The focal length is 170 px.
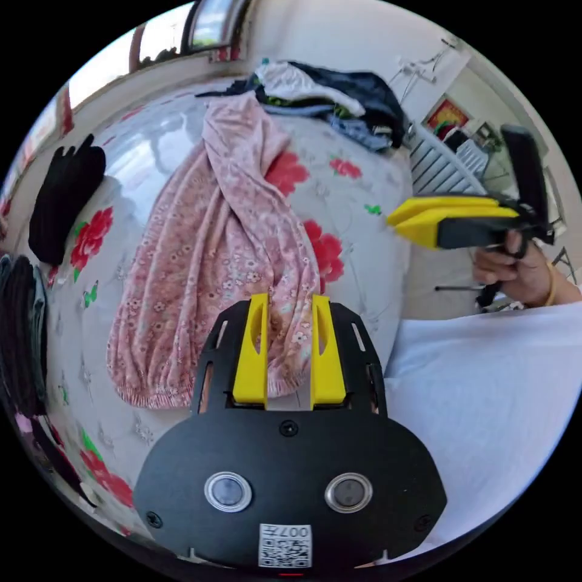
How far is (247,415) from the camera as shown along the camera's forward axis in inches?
1.93

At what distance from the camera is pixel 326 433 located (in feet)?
0.144

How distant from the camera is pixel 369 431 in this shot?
0.142ft

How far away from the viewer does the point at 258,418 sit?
0.048 metres

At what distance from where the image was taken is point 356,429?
0.045 m

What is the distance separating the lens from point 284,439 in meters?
0.042

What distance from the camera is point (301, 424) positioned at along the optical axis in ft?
0.154

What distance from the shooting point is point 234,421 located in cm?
4.7

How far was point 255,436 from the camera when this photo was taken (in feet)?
0.141
